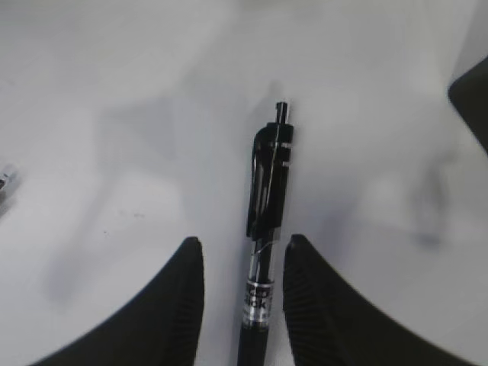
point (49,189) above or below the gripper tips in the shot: Above.
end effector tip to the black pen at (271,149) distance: 2 inches.
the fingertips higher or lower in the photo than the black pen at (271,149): Lower.
